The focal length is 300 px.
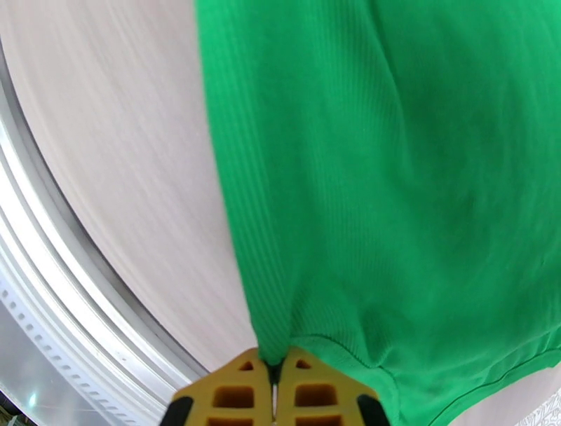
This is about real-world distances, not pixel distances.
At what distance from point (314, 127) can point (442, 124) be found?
4.6 cm

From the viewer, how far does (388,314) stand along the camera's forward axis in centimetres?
11.1

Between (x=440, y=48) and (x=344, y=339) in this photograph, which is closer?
(x=440, y=48)

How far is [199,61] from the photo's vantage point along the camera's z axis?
0.09 meters

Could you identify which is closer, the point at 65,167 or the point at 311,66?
the point at 311,66

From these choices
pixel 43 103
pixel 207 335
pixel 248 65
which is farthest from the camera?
pixel 207 335

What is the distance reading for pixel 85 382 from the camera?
17.0cm

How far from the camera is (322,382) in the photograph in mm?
68

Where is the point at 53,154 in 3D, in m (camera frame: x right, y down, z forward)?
(-0.099, -0.027, 0.098)

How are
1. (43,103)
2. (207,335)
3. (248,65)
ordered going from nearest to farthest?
(248,65), (43,103), (207,335)

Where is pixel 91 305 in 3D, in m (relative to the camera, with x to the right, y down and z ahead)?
(-0.102, 0.049, 0.131)

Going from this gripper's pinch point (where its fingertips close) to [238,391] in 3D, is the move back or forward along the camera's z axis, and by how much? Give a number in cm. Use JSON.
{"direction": "back", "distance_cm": 2.1}

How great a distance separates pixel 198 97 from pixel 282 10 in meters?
0.04

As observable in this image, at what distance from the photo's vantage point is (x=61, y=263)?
12.1 centimetres

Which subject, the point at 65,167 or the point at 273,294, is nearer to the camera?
the point at 273,294

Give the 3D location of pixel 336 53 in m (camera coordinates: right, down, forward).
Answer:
(0.017, -0.047, 0.075)

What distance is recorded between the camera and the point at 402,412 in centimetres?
14.8

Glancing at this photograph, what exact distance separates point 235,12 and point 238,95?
0.083ft

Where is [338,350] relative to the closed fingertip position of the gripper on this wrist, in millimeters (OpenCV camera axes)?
(23, 7, 22)

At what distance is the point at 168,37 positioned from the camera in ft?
0.27

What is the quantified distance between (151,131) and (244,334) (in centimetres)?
9.8

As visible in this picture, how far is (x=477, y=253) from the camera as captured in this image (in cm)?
10.2

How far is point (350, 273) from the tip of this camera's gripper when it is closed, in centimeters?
3.9

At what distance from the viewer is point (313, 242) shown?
0.09 m

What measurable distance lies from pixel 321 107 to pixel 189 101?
4.4 centimetres

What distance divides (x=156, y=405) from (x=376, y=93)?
0.764ft

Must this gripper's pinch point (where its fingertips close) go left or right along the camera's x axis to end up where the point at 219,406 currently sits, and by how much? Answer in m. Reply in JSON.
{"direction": "left", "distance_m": 0.018}
